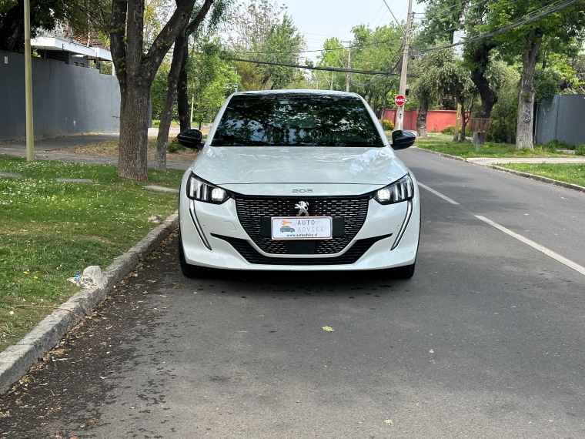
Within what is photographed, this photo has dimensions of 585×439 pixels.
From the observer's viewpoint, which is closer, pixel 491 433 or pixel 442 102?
pixel 491 433

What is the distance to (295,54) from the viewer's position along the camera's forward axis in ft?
244

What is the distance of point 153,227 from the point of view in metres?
8.24

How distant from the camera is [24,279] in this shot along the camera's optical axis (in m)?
5.45

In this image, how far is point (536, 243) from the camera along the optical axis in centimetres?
834

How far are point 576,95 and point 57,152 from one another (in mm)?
21911

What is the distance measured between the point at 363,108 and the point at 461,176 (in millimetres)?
11407

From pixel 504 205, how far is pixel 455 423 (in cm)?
922

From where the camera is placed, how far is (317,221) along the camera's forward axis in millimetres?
5504

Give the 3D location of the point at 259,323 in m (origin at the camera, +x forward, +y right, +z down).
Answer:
(5.02, -0.23, 0.72)

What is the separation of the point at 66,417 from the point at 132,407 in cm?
31

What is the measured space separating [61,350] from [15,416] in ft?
3.19

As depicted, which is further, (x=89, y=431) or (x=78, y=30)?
(x=78, y=30)

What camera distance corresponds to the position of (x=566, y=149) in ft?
102

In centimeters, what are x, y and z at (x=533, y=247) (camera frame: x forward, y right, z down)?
(809, 266, 31)

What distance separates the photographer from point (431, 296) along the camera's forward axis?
5.82 m

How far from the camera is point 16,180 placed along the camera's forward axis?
11273mm

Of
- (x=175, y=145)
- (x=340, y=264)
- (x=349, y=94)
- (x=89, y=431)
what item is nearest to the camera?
(x=89, y=431)

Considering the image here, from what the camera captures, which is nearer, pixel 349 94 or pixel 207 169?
pixel 207 169

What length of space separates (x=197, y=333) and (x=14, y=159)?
12357 millimetres

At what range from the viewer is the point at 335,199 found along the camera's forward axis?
217 inches

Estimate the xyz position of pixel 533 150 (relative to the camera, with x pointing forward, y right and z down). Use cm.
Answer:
(2902, 958, -273)

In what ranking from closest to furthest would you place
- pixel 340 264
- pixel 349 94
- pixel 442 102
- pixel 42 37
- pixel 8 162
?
pixel 340 264
pixel 349 94
pixel 8 162
pixel 42 37
pixel 442 102
